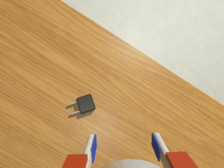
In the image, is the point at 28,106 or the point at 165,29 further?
the point at 165,29

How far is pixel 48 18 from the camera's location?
30.4cm

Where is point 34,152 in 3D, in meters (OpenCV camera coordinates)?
(-0.150, 0.131, 0.272)

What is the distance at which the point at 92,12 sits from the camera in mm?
966

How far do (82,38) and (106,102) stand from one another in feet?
0.480

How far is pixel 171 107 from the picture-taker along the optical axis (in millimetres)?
313

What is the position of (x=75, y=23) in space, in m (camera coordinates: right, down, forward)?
(-0.080, -0.131, 0.309)

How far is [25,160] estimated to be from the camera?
26.9cm

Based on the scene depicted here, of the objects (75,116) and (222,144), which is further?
(222,144)

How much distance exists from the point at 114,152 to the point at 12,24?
1.103 feet

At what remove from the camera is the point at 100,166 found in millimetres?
283

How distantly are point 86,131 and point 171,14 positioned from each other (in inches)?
42.26

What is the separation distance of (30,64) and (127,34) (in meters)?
0.805

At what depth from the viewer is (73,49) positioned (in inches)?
11.91

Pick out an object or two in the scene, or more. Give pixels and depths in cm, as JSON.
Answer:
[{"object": "plug", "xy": [84, 104], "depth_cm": 27.6}]

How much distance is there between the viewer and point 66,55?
30.0 cm

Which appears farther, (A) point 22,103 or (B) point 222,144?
(B) point 222,144

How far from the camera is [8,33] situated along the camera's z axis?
29.1 cm
